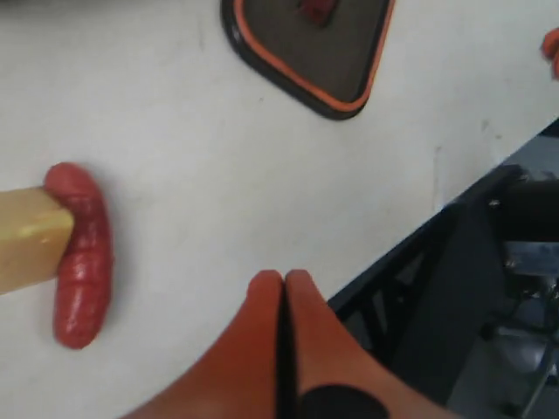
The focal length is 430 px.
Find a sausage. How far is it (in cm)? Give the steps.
Location: (84, 285)
Endpoints: (74, 164), (86, 344)
Size in the image = √((86 − 74)² + (344 − 164)²) = 180 px
Physical size ≈ 9.4 cm
Distance from the camera = focal length × physical size ÷ size in the image = 430 × 9.4 ÷ 180 = 22.5 cm
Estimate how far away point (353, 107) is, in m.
0.366
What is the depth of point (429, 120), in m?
0.449
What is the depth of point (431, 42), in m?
0.462
